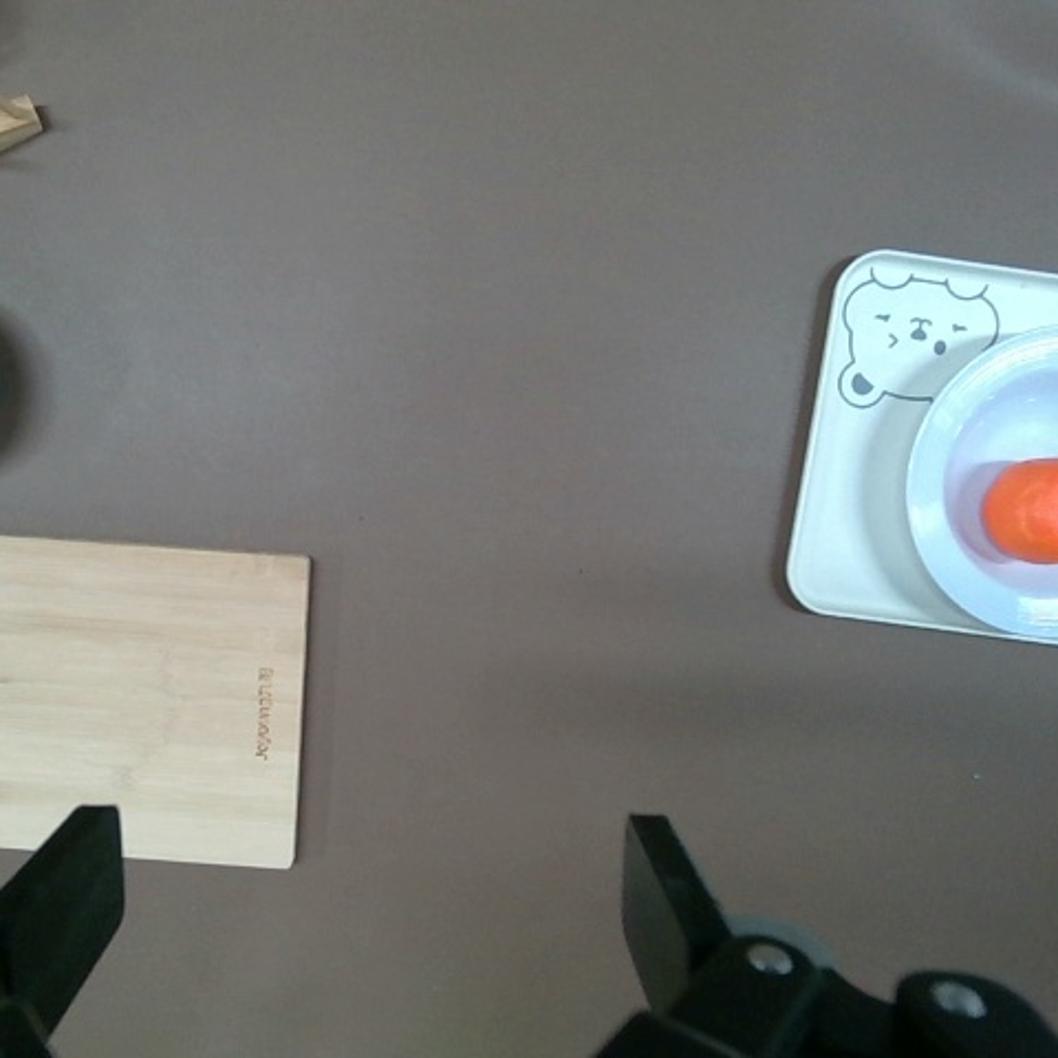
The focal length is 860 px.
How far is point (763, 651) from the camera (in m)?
0.64
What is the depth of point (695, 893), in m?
0.12
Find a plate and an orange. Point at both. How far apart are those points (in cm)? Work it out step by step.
Plate: pixel (1041, 395), depth ≈ 62.0 cm
Orange: pixel (1050, 508), depth ≈ 56.6 cm
Offset in the image plane ≈ 9.1 cm
Depth offset = 62.0 − 56.6 = 5.4 cm
Total distance = √(offset in the image plane² + depth offset²) = √(9.1² + 5.4²) = 10.6 cm
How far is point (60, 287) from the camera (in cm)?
61.7
